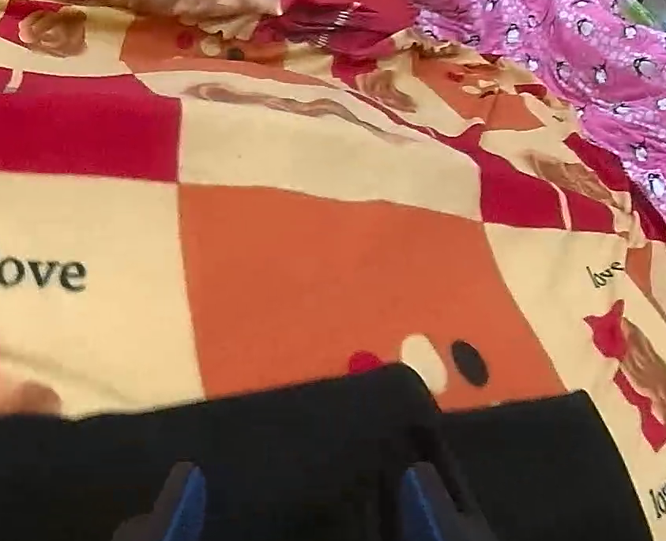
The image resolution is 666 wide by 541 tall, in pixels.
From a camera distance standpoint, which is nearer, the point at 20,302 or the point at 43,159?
the point at 20,302

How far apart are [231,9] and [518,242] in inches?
21.07

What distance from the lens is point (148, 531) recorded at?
8.1 cm

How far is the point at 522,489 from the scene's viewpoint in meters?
0.186

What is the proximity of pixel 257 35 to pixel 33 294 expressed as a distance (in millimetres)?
644

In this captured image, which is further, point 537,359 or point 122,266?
point 537,359

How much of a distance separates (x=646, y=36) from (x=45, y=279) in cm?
121.3

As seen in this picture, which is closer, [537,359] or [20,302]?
[20,302]

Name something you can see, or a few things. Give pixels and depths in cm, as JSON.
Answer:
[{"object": "pink patterned quilt", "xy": [645, 93], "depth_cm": 88.0}]

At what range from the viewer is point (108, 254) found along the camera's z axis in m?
0.226

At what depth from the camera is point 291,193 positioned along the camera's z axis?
11.50 inches

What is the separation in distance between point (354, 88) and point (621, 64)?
2.202ft

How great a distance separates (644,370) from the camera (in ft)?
1.297

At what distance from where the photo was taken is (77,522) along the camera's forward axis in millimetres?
124

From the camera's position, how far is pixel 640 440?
0.314m

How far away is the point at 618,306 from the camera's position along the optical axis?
1.391ft

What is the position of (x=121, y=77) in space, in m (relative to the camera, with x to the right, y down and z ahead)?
(-0.214, -0.210, 0.450)

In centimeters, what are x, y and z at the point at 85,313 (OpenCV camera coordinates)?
(-11.3, 1.7, 20.3)
